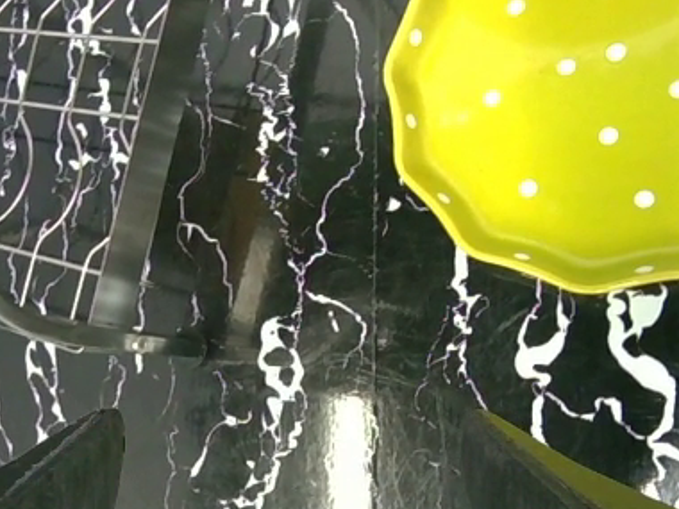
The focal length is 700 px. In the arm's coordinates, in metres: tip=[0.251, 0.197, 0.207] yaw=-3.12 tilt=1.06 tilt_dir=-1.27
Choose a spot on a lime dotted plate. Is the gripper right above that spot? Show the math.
Lime dotted plate: pixel (624, 100)
Spot straight below the gripper: (480, 422)
Offset right in the image ≈ 0.070 m
Offset up in the image ≈ 0.137 m
Image right, in the arm's axes = (cos(yaw), sin(yaw)) = (cos(-3.12), sin(-3.12)) = (-1.000, -0.022)
Image up, in the arm's axes = (-sin(yaw), cos(yaw)) = (0.022, -1.000)
Move = offset right · image right + offset up · image up = 0.070 · (-1.000, -0.022) + 0.137 · (0.022, -1.000) = (-0.067, -0.139) m
New position = tip + move = (0.251, 0.197) + (-0.067, -0.139) = (0.184, 0.058) m
Distance to move = √((-0.067)² + (-0.139)²) = 0.154 m
Lined up (within 0.02 m)? 0.154 ≥ 0.02, so no
